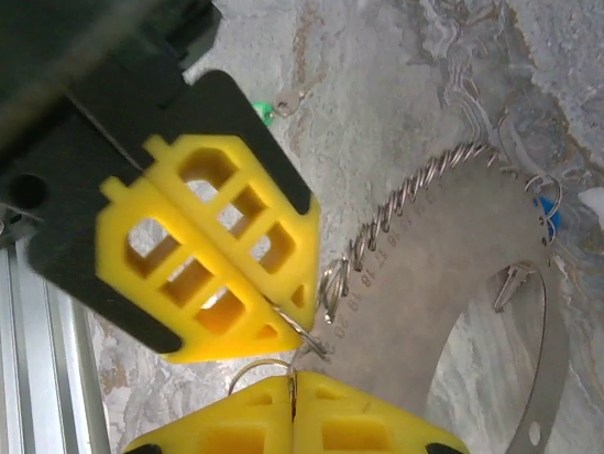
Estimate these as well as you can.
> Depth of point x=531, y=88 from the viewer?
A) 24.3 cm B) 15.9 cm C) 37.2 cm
A
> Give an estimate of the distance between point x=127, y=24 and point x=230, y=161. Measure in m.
0.031 m.
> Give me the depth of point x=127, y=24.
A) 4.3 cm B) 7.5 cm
B
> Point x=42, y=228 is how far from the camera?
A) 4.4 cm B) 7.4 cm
B
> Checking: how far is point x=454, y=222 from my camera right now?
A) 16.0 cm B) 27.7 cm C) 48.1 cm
A
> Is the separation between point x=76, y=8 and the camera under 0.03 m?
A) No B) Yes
A
